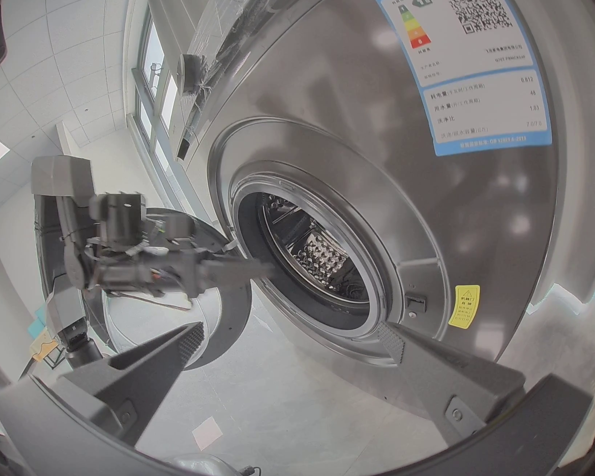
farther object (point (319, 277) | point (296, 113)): point (319, 277)
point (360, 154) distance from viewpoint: 11.9 cm
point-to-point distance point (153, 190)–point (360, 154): 401.2 cm
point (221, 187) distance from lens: 32.5 cm
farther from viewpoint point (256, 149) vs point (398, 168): point (256, 149)
